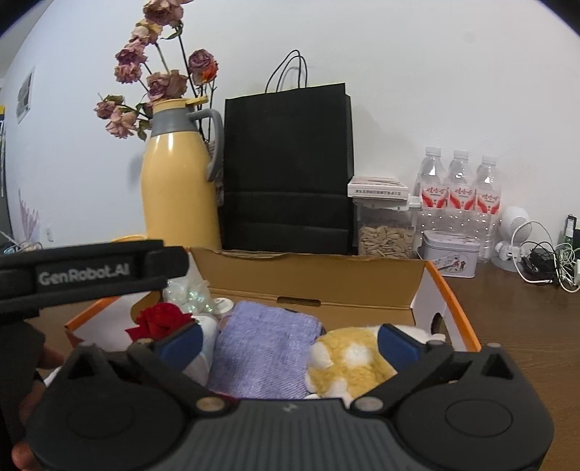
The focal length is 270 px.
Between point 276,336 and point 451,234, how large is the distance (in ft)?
1.315

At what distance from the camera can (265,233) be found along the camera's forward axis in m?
0.534

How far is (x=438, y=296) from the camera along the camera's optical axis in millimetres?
246

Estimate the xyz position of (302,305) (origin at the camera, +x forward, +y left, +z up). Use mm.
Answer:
(352, -15, -59)

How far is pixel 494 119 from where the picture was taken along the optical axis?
0.398 metres

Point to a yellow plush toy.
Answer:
[347,362]

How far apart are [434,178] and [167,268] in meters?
0.521

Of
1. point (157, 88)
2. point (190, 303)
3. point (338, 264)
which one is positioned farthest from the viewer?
point (157, 88)

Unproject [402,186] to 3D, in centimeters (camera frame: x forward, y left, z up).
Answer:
(39.4, -17.9, 12.0)

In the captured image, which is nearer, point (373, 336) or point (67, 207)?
point (373, 336)

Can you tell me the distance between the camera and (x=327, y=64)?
1.559 feet

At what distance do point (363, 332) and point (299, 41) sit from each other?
623 millimetres

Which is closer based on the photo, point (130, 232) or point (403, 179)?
point (403, 179)

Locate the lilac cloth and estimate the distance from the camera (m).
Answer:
[268,351], 0.229 m

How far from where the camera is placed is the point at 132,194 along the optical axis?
30.37 inches

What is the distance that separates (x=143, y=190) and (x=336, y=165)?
34.5cm

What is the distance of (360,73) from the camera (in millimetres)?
463

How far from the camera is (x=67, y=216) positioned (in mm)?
967

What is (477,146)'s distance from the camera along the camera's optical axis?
437 millimetres
